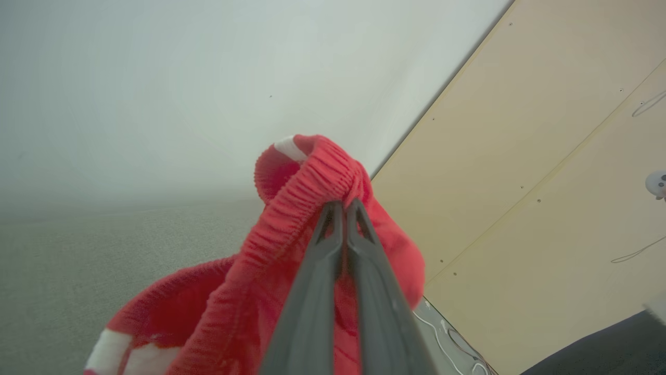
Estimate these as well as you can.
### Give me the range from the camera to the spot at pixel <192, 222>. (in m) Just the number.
0.470

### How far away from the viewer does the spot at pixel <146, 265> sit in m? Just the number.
0.345

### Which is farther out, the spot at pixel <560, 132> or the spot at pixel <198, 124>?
spot at pixel <560, 132>

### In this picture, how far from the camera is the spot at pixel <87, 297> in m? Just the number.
0.271

